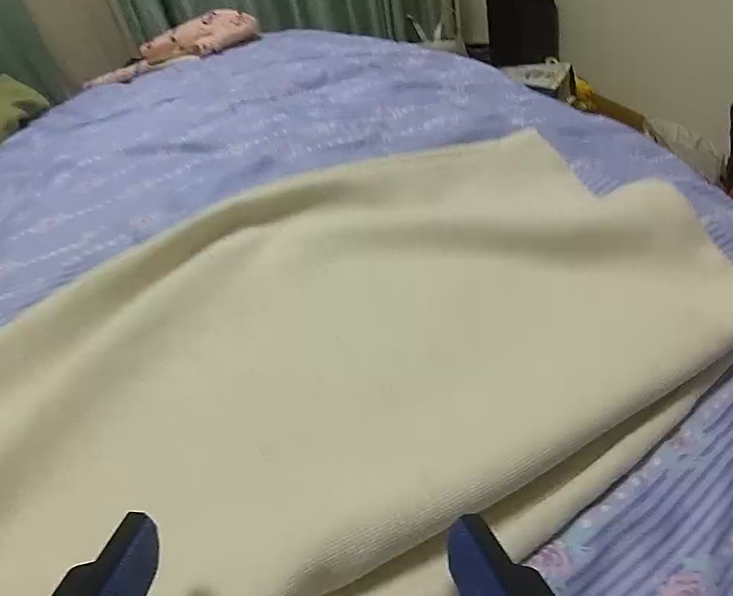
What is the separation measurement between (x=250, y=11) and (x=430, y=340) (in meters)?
2.024

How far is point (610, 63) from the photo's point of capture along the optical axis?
1804 millimetres

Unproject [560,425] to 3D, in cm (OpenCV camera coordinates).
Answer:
(7.5, 4.5, 16.4)

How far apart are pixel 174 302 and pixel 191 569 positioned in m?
0.145

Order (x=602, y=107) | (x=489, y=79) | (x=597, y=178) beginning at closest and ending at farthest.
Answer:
1. (x=597, y=178)
2. (x=489, y=79)
3. (x=602, y=107)

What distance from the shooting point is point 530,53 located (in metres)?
1.976

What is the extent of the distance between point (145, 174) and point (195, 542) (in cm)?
36.0

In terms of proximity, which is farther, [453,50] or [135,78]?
[453,50]

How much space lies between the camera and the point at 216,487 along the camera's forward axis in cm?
15.8

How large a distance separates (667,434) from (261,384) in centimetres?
18.1

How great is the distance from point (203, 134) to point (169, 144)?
0.123ft

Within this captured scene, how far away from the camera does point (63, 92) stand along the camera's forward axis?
1511 millimetres

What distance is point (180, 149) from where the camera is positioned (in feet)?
1.410

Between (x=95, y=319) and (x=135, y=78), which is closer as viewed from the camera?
(x=95, y=319)

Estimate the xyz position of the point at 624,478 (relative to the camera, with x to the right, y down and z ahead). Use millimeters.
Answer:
(105, 64, 157)

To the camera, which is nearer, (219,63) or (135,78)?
(219,63)

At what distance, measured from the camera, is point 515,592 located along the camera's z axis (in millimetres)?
74

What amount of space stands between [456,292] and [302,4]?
209.5 centimetres

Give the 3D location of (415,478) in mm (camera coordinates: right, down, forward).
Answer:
(18, 61, 154)

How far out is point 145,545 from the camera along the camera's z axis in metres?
0.091

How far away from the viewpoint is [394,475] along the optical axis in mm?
156

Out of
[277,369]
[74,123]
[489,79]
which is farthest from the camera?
[74,123]

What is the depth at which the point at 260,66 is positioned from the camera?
73.5 cm
